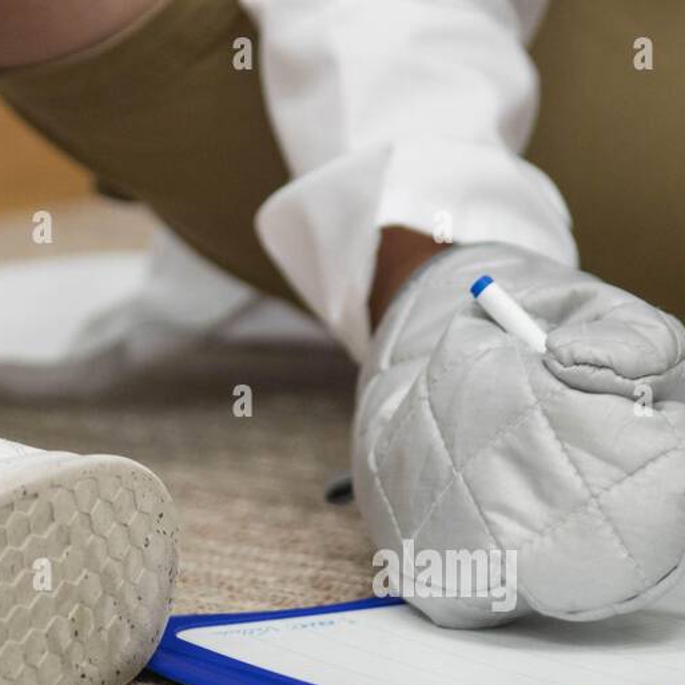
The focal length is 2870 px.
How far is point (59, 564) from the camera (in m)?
0.785
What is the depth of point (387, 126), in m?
0.992
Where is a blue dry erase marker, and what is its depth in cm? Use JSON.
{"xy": [538, 345], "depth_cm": 85.0}
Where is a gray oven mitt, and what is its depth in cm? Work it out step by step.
Pixel: (533, 445)
Edges: (387, 310), (676, 581)
Apparent span = √((676 - 387)² + (581 - 310)²) = 396 px
Actual span ≈ 11.5 cm
Depth = focal length · actual span / apparent span = 2870 · 11.5 / 396 = 83.3 cm
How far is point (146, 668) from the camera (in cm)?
84.5
